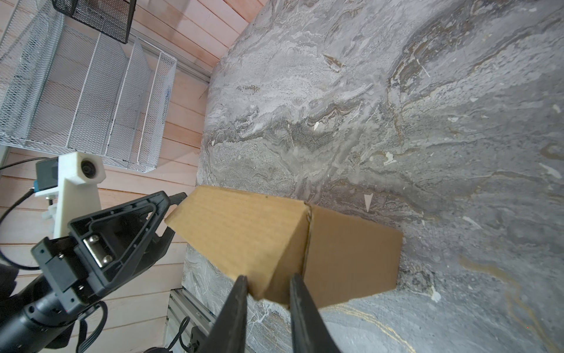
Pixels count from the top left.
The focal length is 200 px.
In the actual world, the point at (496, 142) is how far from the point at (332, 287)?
Approximately 17.5 centimetres.
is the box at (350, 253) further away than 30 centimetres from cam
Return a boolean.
False
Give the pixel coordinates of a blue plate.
Not found.
